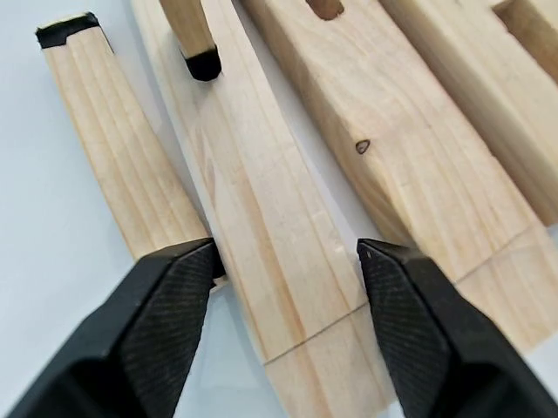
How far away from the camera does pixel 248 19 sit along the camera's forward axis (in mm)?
137

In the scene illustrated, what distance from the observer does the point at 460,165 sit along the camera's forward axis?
0.317 ft

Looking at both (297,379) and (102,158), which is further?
(102,158)

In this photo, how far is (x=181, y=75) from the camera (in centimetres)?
10.3

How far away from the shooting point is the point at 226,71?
103 millimetres

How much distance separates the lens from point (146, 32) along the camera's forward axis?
0.352ft

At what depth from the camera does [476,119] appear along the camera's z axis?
10.7cm

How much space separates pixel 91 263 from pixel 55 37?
0.362 ft

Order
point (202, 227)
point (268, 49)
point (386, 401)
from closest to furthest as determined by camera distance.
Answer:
point (386, 401) → point (202, 227) → point (268, 49)

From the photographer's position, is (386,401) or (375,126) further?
(375,126)

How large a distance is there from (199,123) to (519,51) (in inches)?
5.24

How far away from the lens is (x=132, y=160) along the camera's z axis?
0.105 meters

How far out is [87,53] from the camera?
12.1 cm

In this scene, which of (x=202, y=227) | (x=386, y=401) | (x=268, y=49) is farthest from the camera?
(x=268, y=49)

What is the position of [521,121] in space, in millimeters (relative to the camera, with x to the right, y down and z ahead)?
(89, -40, 99)

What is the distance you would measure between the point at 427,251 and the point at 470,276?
0.61 inches

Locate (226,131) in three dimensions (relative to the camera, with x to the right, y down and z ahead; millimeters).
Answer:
(-22, -36, 98)

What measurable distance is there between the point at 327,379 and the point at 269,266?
0.038 metres

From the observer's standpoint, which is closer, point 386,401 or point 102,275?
point 386,401

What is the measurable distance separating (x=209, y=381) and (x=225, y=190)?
7.0 cm

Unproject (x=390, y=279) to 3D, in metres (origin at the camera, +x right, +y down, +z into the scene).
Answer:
(0.029, 0.014, 0.073)

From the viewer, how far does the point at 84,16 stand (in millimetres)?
126

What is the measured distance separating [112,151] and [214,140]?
1.72 inches
